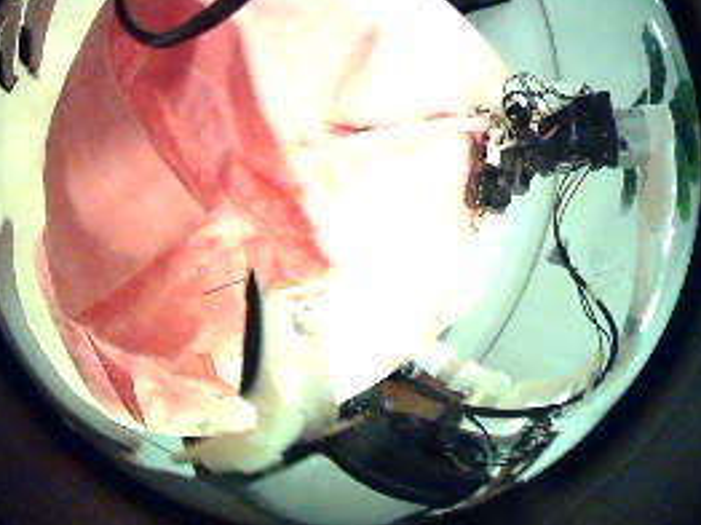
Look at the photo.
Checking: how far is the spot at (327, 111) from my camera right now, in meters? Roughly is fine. 0.12 meters or so.
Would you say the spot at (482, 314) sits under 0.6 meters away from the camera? No.
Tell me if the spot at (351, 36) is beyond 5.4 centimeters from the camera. Yes.
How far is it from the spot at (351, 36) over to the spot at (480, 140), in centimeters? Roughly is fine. They're about 29 centimeters apart.
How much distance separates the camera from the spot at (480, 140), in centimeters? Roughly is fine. 27 centimeters or so.
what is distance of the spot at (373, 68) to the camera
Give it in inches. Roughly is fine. That's 5 inches.
